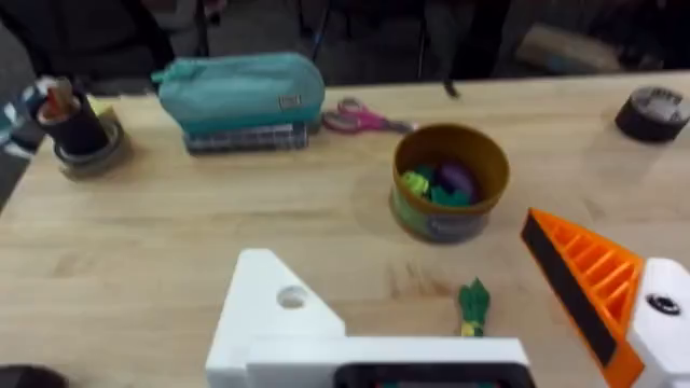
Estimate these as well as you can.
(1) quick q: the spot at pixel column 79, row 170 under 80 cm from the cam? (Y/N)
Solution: Y
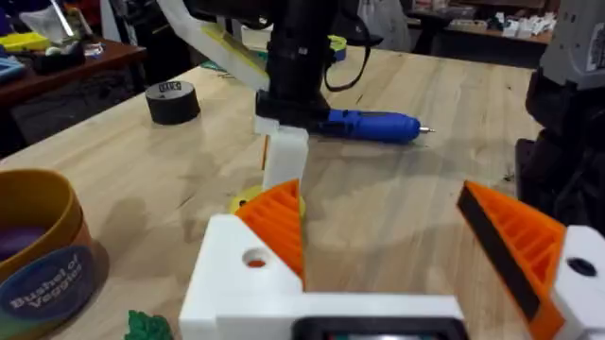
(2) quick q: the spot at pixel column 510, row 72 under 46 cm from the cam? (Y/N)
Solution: N
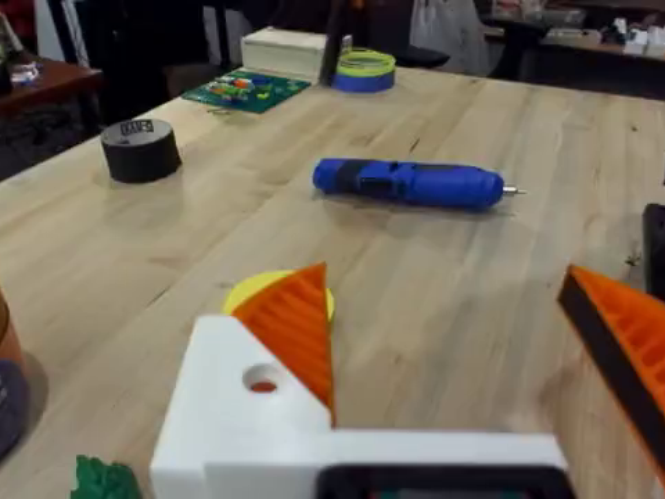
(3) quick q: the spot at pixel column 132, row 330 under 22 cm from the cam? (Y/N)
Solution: N
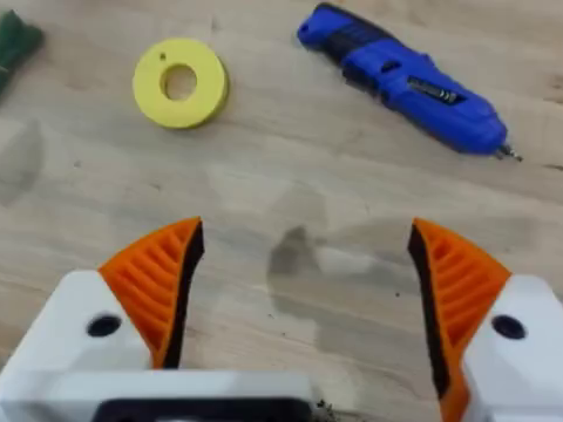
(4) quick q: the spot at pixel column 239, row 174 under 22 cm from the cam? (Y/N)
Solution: N
